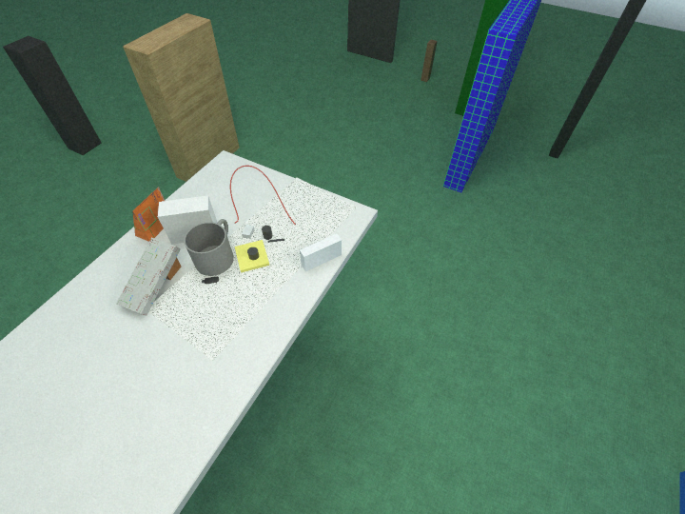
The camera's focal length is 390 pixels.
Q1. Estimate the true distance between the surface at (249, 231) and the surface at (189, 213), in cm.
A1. 14.4

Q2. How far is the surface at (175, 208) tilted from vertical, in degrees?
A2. 89

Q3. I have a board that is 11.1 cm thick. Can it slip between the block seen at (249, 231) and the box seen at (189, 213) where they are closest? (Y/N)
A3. N

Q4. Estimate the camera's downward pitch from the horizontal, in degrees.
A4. 52

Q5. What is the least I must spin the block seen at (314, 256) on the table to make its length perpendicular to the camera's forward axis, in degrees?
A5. 31

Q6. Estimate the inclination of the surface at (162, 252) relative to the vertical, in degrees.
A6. 69

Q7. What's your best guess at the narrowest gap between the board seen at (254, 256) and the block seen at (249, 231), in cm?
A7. 2.0

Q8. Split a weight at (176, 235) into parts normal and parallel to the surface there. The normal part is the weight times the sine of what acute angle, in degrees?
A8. 0

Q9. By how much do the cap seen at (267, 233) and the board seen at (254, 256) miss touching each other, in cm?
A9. 1.0

